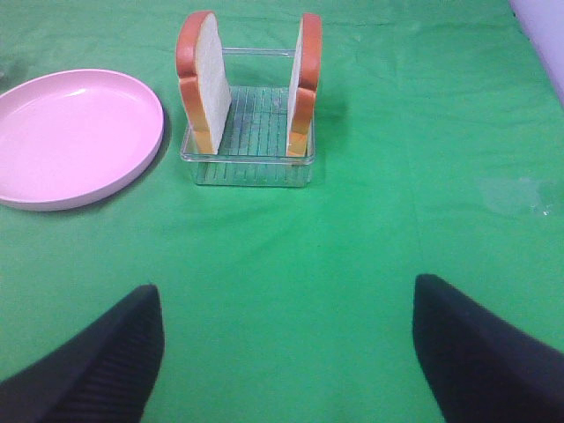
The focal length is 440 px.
Along its own axes, the gripper should go toward the slice located at (200, 66) by 69 mm to the left and 38 mm up.
Judging by eye, the slice located at (200, 66) is 413 mm from the camera.
